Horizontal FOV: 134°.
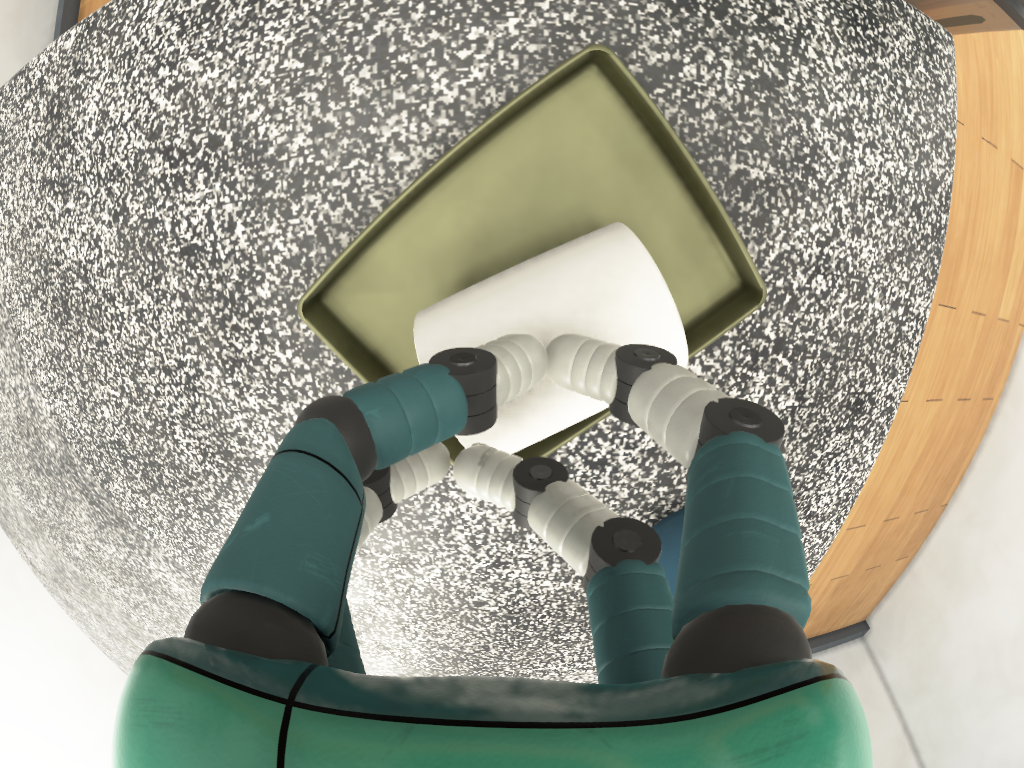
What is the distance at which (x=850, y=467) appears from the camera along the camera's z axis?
264 millimetres

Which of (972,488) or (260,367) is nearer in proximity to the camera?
(260,367)

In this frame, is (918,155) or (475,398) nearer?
(475,398)

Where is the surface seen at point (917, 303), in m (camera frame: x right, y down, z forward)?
(0.274, -0.054, 0.203)

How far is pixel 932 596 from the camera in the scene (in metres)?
1.38

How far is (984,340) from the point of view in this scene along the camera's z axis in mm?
1004

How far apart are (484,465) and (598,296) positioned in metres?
0.07

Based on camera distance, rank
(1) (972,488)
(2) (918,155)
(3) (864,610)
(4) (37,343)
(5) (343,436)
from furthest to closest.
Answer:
(3) (864,610)
(1) (972,488)
(4) (37,343)
(2) (918,155)
(5) (343,436)

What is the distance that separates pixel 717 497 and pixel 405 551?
27.8 centimetres

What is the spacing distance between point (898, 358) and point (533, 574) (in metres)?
0.31

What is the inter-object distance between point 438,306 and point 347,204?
3.04 inches

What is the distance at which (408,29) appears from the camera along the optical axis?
0.489 feet

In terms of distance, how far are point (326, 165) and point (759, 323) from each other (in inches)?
9.39

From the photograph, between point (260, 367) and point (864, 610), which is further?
point (864, 610)

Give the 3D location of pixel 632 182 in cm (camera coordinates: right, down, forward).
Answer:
(5.5, -9.2, 18.1)

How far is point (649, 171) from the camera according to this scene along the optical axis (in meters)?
0.18

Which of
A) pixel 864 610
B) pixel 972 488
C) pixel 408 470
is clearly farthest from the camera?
pixel 864 610

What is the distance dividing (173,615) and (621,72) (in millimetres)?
677

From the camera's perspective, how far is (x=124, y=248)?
7.42 inches

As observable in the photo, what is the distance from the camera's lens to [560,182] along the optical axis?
0.18 meters

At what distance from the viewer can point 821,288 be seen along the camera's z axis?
20.3 cm

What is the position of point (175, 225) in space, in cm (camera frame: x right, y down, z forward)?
(-19.1, -9.0, 18.6)

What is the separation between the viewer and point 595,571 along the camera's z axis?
97 millimetres
